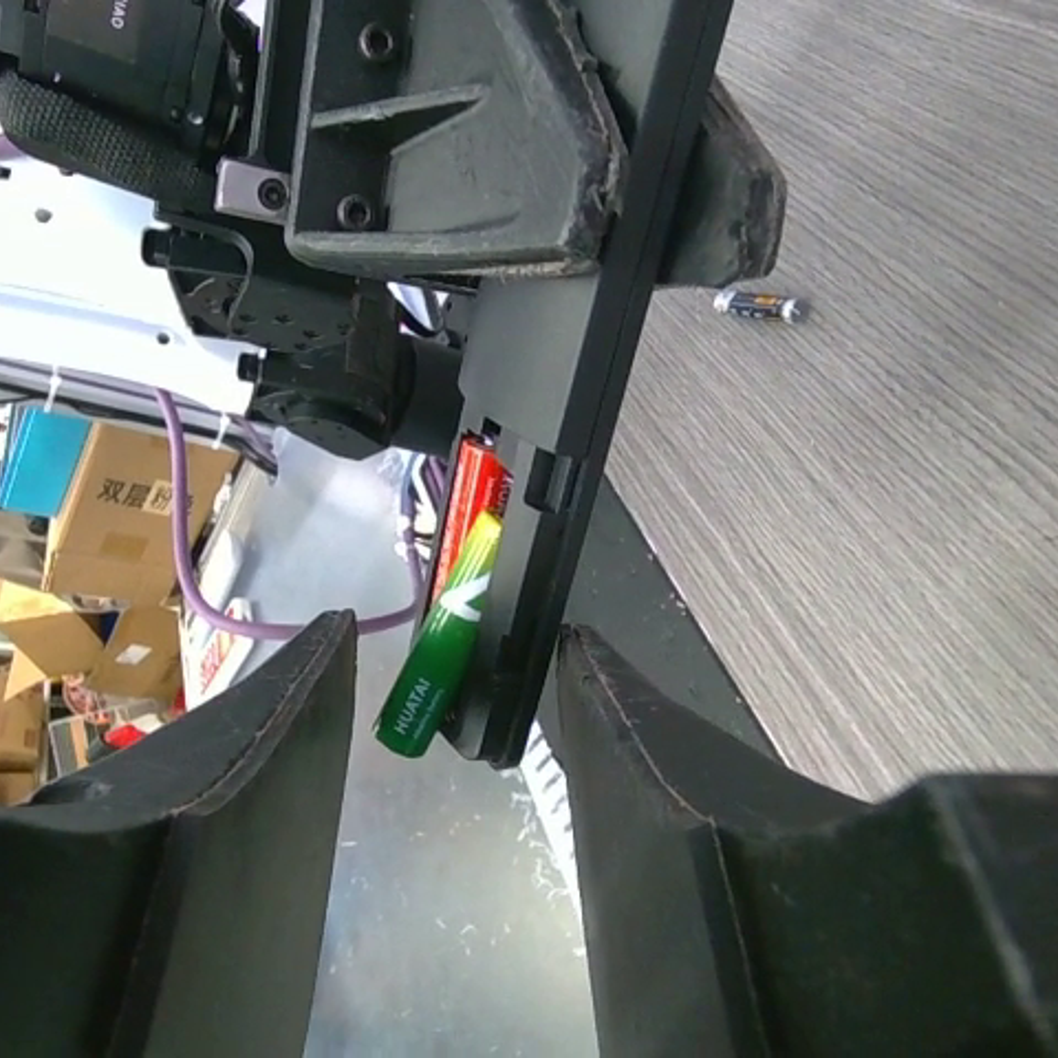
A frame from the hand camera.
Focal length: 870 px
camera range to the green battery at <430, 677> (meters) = 0.138
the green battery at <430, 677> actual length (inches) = 1.6
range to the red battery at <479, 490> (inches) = 5.5
